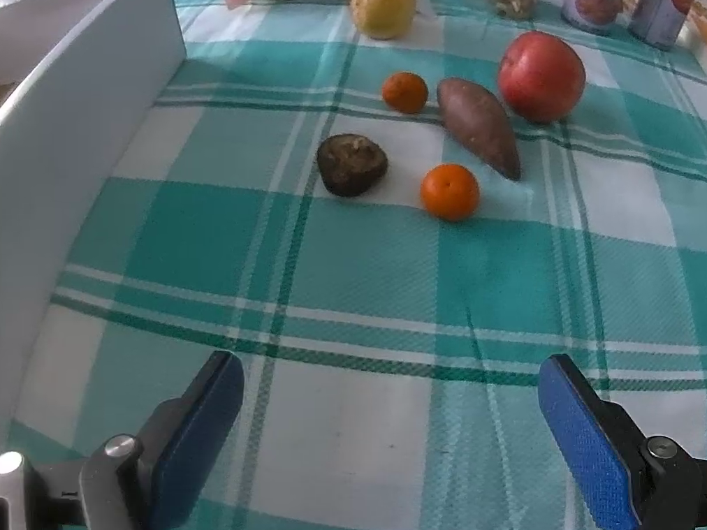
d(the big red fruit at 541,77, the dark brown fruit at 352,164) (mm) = 142
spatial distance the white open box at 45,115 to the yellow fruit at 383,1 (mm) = 267
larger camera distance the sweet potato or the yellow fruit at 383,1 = yellow fruit
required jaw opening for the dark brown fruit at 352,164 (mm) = 40
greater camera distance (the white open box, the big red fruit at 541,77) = big red fruit
